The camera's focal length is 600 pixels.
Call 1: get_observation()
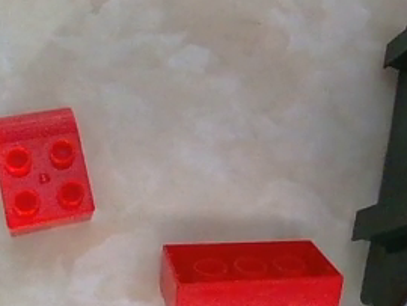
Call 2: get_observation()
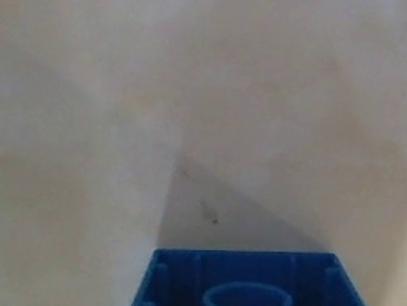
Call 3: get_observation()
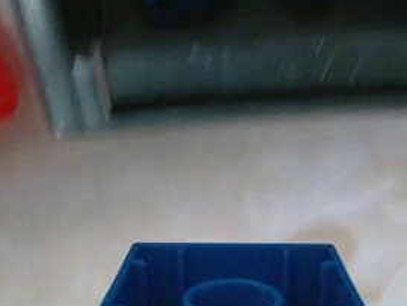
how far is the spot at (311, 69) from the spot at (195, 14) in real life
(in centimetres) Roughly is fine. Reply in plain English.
The distance from the spot at (195, 14) to the spot at (311, 69) is 5 cm.
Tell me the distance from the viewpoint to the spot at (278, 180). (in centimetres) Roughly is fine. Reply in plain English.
Looking through the camera, the spot at (278, 180) is about 18 cm away.
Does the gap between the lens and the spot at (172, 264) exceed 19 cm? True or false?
False.
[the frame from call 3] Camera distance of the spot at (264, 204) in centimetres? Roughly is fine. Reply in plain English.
The distance from the camera to the spot at (264, 204) is 18 cm.
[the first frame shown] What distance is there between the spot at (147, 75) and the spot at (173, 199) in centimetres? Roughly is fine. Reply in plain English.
Between the spot at (147, 75) and the spot at (173, 199), the distance is 6 cm.
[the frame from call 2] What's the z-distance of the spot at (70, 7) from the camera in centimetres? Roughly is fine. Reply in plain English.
By my estimate, the spot at (70, 7) is 10 cm from the camera.
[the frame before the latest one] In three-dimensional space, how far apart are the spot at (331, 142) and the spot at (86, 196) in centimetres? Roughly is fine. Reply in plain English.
The spot at (331, 142) and the spot at (86, 196) sit about 4 cm from each other.
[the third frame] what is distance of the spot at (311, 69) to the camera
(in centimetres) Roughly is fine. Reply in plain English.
From the lens, the spot at (311, 69) is about 15 cm away.
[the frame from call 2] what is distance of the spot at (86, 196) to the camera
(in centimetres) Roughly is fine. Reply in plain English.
The spot at (86, 196) lies at roughly 10 cm from the camera.
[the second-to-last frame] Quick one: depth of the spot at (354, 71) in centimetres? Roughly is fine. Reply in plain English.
The spot at (354, 71) sits 10 cm from the camera.
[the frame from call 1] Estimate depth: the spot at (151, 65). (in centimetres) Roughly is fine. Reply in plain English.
The spot at (151, 65) has a depth from the camera of 27 cm.
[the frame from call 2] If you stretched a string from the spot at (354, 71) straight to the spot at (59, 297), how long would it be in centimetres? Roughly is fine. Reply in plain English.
From the spot at (354, 71) to the spot at (59, 297) it is 6 cm.
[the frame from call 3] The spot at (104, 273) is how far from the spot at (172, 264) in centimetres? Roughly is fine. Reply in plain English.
A straight line from the spot at (172, 264) to the spot at (104, 273) would be 10 cm long.
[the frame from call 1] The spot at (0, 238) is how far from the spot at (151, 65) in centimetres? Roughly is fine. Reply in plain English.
The straight-line distance between the spot at (151, 65) and the spot at (0, 238) is 10 cm.
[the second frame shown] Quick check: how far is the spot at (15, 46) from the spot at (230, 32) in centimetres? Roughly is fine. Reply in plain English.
A straight line from the spot at (15, 46) to the spot at (230, 32) would be 4 cm long.
